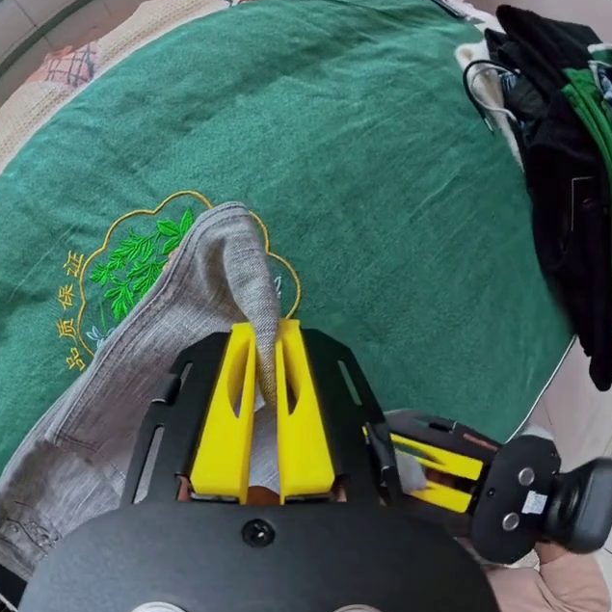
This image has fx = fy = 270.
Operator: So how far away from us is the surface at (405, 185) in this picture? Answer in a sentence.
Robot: Its depth is about 34.2 centimetres.
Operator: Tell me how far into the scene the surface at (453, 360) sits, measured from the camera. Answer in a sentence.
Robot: Its depth is about 34.8 centimetres.
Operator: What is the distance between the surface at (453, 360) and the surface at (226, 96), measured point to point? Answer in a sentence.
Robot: It comes to 48.2 centimetres.
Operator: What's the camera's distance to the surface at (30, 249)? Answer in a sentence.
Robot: Its depth is about 25.6 centimetres.
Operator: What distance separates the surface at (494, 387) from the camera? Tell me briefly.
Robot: Close to 35.7 centimetres.
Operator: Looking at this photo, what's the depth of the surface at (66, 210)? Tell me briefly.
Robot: 26.8 centimetres or so.
